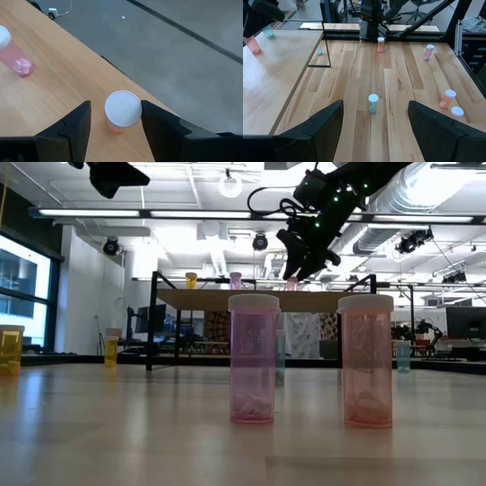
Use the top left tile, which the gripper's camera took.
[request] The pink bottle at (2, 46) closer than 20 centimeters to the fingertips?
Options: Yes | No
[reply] Yes
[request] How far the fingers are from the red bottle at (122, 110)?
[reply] 0.4 inches
